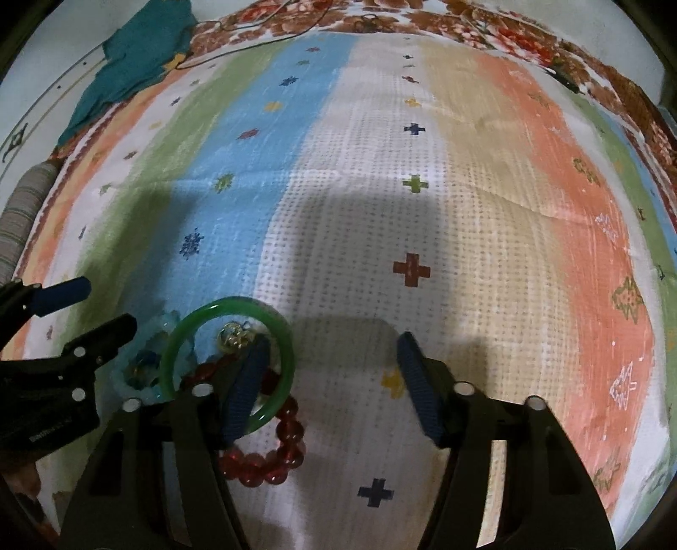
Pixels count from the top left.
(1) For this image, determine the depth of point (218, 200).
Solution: About 17.0 cm
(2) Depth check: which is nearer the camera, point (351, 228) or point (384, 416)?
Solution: Point (384, 416)
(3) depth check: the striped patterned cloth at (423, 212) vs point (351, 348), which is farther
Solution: The striped patterned cloth at (423, 212)
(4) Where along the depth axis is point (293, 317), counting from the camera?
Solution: About 13.0 cm
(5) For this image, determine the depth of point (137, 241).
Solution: About 16.7 cm
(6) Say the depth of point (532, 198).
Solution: About 14.3 cm
